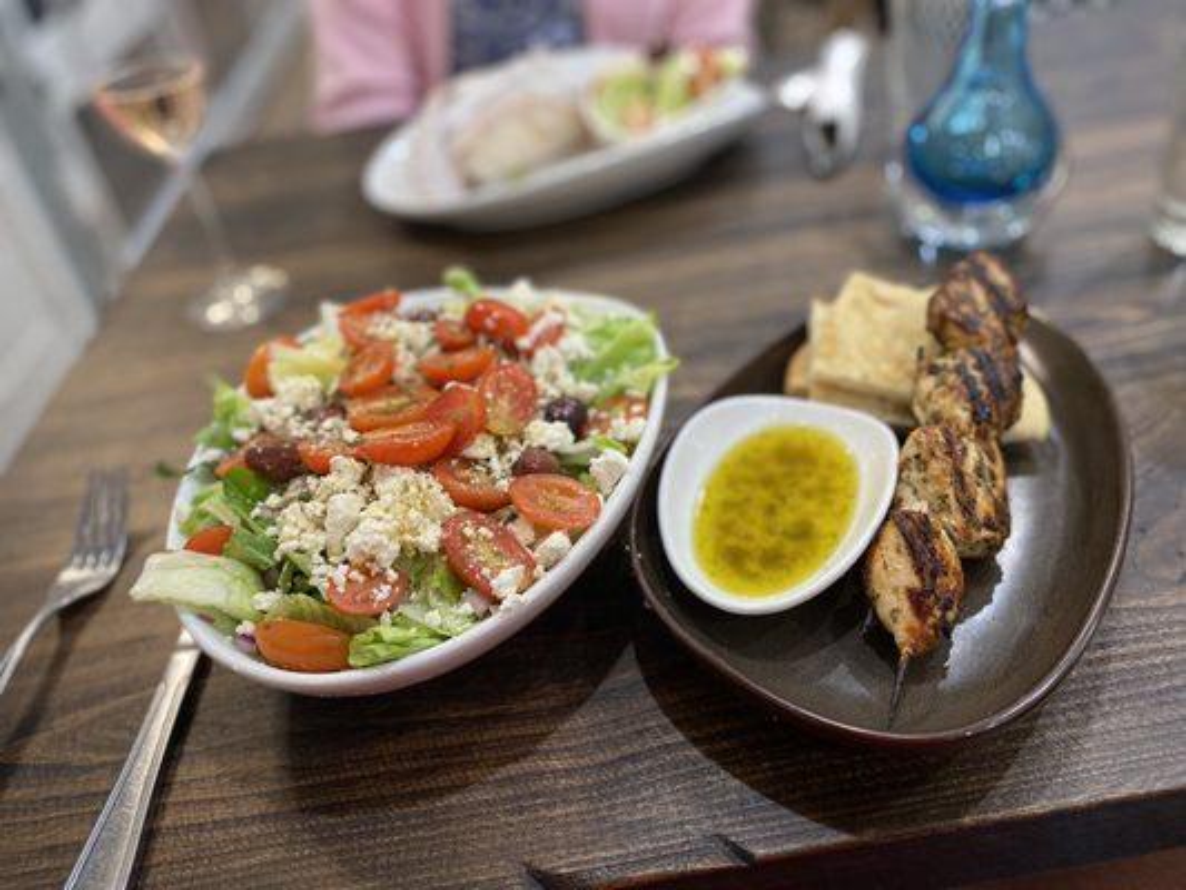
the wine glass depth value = 0.879 m
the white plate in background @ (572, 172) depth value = 0.897 m
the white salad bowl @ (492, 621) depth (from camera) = 0.574 m
